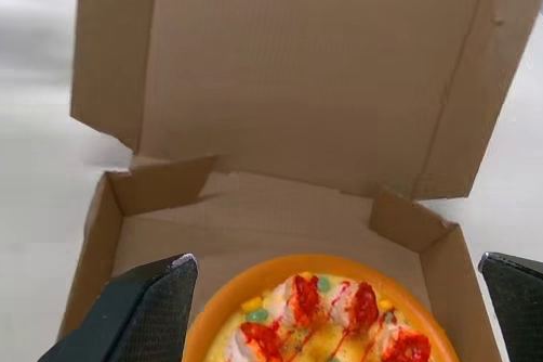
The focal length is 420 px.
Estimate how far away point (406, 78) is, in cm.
27.3
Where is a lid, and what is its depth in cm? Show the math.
Pixel: (347, 78)
Edges: (74, 81), (510, 81)
Size in pixels = 510 - 74 = 436 px
Real size ~ 27.5 cm
Distance from the camera = focal length * real size / size in pixels = 420 * 27.5 / 436 = 26.5 cm
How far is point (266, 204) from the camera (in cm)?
29.7
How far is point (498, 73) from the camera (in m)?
0.273
